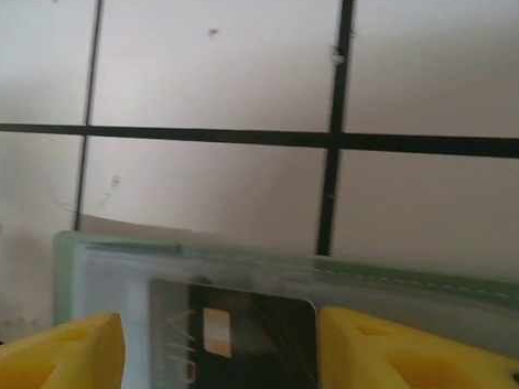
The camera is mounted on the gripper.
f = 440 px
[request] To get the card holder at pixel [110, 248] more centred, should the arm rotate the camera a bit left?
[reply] Yes.
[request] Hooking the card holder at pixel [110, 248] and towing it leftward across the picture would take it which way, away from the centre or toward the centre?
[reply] Away from the centre.
